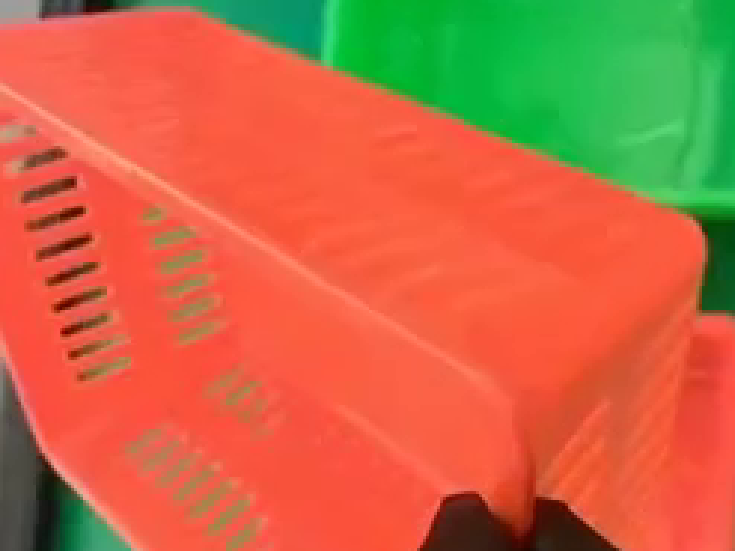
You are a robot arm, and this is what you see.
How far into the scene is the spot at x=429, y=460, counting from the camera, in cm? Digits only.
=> 19.3
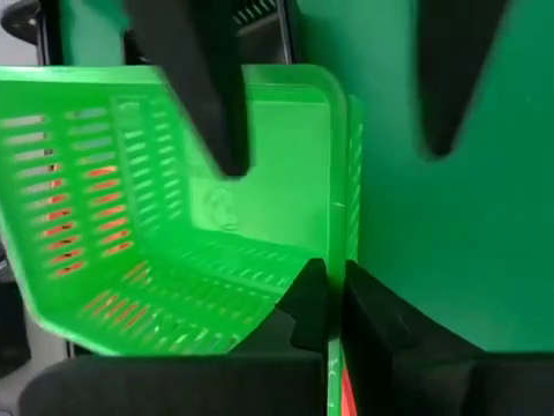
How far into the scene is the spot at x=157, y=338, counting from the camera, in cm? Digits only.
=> 16.5
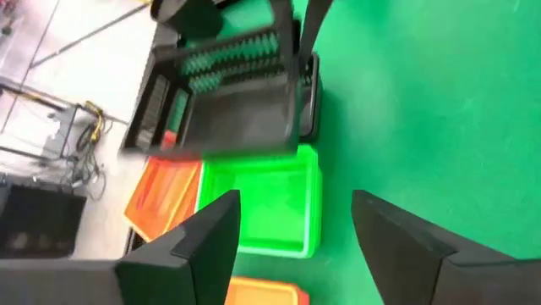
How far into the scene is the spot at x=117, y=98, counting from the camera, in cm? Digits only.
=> 226.9
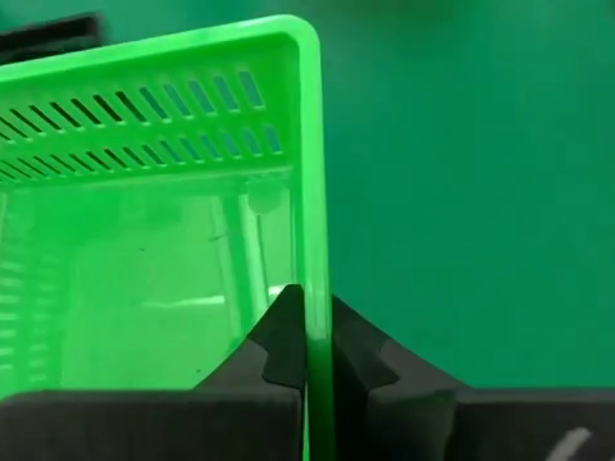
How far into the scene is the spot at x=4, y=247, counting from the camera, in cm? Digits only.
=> 20.6
